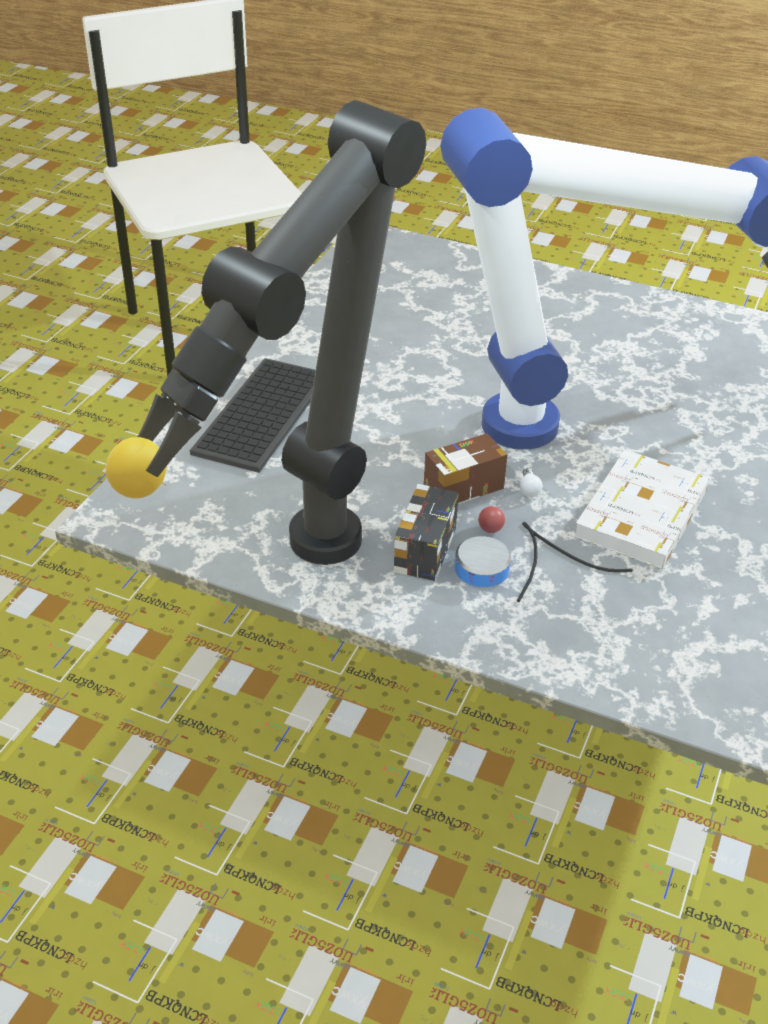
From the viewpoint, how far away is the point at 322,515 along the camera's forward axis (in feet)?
5.928

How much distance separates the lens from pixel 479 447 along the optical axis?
1.955 meters

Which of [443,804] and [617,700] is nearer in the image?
[617,700]

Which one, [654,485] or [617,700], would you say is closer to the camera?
[617,700]

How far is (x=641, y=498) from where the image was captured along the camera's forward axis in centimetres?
193.3

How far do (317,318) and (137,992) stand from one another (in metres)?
1.273

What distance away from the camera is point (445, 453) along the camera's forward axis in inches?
76.43

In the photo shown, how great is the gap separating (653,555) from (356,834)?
79.1 centimetres

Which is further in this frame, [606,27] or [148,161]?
[606,27]

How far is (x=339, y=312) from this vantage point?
1.627 meters

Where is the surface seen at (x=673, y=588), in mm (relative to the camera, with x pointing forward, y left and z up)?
(1821, -440, -116)

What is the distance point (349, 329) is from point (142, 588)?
122.8cm

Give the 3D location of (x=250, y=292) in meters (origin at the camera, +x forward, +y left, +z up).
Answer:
(1.409, 0.157, 0.258)

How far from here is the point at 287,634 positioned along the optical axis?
8.472ft

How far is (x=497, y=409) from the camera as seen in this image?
210.0 centimetres

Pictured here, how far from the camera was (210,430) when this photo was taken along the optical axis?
81.46 inches

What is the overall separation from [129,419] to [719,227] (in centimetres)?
210.8
